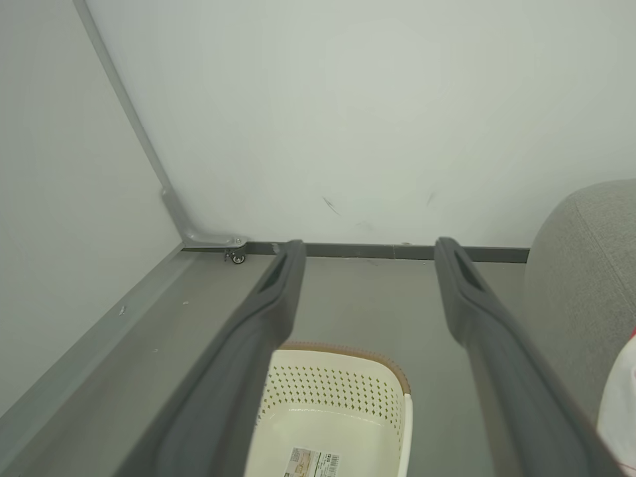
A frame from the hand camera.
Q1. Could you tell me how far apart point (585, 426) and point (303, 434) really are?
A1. Roughly 61.6 cm in a straight line.

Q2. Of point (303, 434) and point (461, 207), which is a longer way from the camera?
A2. Point (461, 207), I'd say.

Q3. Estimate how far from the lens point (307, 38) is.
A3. About 69.2 cm from the camera.

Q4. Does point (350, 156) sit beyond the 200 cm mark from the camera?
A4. no

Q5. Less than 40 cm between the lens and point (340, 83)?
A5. no

